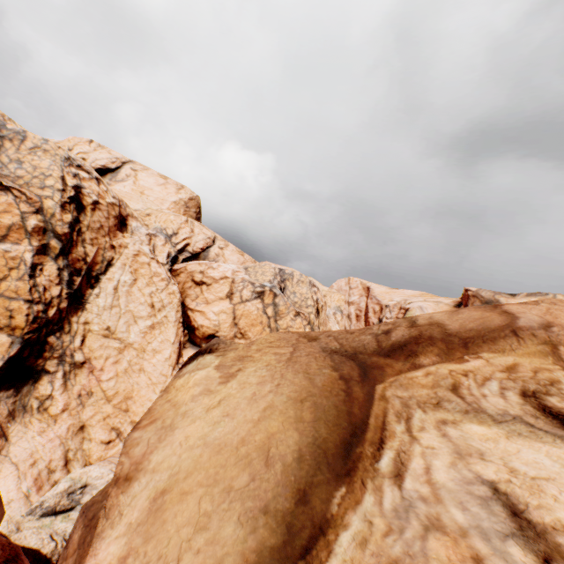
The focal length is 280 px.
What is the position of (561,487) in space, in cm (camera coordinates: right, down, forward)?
(228, 167, 229)

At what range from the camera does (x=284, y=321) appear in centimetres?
3416

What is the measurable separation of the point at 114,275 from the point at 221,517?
26.5 metres

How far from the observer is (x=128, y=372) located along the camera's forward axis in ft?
76.2

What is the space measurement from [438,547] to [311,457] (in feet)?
3.65

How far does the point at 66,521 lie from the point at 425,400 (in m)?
20.1

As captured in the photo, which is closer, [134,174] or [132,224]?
[132,224]

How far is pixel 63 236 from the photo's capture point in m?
19.9

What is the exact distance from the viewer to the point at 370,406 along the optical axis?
3.64 m

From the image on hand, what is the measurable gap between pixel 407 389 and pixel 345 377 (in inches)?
39.9

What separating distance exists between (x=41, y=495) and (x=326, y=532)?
70.3 ft

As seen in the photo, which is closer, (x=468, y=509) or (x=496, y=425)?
(x=468, y=509)

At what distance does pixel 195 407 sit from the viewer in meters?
3.34

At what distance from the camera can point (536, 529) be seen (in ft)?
6.57

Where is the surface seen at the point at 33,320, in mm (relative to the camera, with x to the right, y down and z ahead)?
(-15587, 2400, 17656)

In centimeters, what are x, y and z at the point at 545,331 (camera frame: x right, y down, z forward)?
(498, 94, 534)

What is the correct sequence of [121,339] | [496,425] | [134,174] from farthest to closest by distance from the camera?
[134,174]
[121,339]
[496,425]

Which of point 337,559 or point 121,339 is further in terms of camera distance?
point 121,339

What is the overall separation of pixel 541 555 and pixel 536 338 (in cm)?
457

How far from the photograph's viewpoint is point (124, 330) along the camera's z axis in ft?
80.0

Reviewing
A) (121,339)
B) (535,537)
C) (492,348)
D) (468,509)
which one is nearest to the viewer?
(535,537)

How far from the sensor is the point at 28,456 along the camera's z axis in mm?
16141

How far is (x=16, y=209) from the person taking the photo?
58.2 ft
